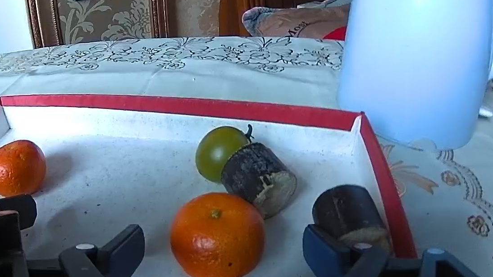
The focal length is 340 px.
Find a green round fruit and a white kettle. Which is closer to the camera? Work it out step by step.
Green round fruit: at (215, 149), depth ≈ 19.5 cm
White kettle: at (420, 59), depth ≈ 22.4 cm
Comparison: 19.5 < 22.4
Closer to the camera: green round fruit
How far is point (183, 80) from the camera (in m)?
0.364
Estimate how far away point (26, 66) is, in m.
0.459
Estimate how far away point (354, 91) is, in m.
0.279
